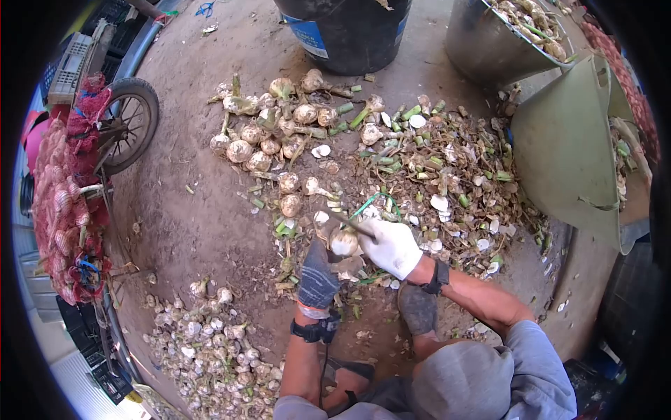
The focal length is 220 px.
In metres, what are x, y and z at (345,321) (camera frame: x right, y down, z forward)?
(0.016, 0.302, 0.565)

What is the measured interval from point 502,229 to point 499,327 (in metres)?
0.316

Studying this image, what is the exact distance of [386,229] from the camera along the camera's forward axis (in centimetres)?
34.0

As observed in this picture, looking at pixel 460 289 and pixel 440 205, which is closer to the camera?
pixel 460 289

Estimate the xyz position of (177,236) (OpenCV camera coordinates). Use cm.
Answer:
(-57.5, 7.4, 60.2)

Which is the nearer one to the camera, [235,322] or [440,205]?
[440,205]

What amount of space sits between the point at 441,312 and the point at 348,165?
0.492 m

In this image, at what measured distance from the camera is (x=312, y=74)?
0.428 meters

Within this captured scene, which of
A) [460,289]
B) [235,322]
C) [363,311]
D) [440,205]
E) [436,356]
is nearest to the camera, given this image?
[436,356]

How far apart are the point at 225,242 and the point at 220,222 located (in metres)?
0.059

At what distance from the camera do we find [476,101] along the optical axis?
0.450 meters

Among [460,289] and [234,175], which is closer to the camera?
[460,289]

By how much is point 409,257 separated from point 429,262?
0.044 meters

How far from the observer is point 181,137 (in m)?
0.553

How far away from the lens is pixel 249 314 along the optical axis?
60.6 cm

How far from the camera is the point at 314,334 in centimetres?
33.8

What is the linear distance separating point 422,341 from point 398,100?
0.611 m

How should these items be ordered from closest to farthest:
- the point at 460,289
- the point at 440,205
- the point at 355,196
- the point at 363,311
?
the point at 460,289 → the point at 440,205 → the point at 355,196 → the point at 363,311

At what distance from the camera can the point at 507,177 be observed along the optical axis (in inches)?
16.26

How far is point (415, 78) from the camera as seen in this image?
46.0 centimetres

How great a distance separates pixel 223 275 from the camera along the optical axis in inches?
23.47

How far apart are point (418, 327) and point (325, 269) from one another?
0.323 m

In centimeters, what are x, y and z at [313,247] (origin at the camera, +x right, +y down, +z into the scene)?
(-4.4, 5.3, 35.7)
